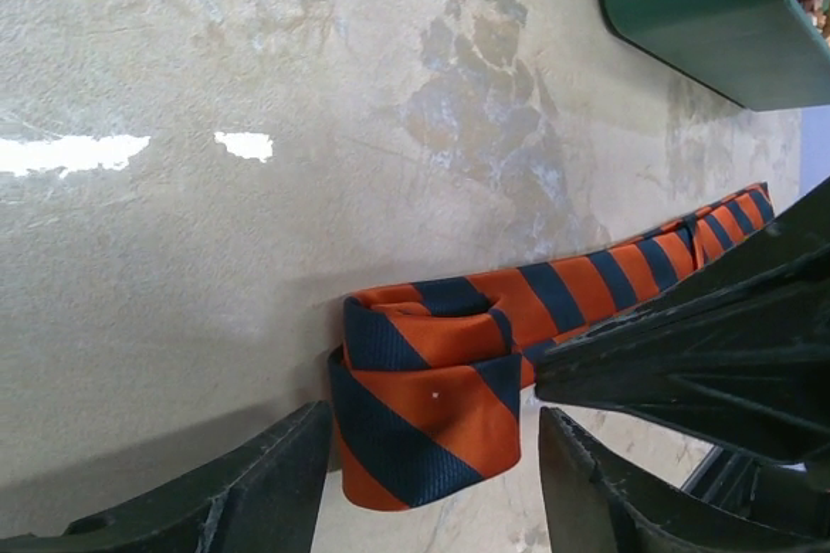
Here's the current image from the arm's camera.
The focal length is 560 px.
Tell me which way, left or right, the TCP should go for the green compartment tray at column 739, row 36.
right
